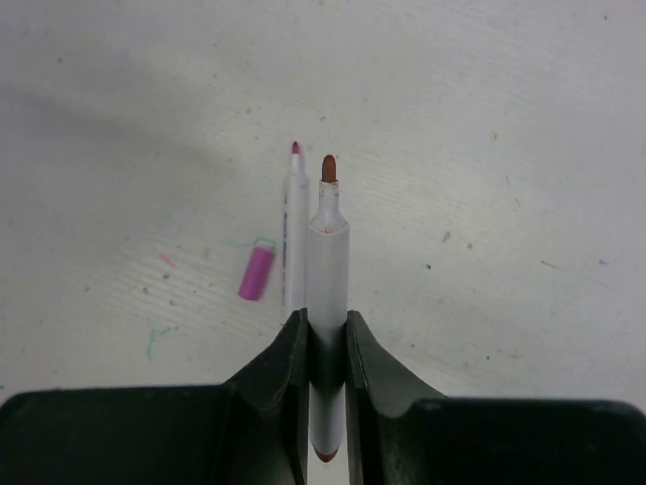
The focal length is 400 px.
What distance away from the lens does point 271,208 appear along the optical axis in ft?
0.777

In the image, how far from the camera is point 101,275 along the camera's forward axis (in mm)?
241

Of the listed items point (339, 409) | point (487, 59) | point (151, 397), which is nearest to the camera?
point (151, 397)

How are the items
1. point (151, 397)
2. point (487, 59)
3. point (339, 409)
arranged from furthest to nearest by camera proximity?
1. point (487, 59)
2. point (339, 409)
3. point (151, 397)

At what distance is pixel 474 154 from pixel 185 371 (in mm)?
218

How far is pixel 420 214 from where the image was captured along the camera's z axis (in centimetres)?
23.5

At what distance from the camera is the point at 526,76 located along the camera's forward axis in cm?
23.1

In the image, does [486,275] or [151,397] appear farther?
[486,275]

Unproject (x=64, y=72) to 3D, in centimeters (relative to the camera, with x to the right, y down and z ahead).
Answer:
(-16.1, -10.6, 23.6)

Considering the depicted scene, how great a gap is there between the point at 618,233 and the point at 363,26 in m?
0.194

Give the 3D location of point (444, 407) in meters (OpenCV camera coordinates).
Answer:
(0.010, 0.015, 0.036)

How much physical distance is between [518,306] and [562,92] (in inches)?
5.07

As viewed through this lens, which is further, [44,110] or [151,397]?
[44,110]

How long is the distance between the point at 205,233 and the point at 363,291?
10.1 centimetres

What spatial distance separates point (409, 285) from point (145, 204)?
166 mm

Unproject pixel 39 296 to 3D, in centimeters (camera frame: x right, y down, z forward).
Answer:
(-18.0, 2.9, 24.2)

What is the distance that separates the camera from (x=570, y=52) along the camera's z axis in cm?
23.0

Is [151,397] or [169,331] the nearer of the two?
[151,397]

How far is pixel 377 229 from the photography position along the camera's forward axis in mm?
236

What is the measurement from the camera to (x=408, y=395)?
7.6cm

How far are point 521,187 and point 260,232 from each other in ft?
0.514

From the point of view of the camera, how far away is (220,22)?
0.233 metres

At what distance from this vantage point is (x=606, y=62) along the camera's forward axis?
229 millimetres
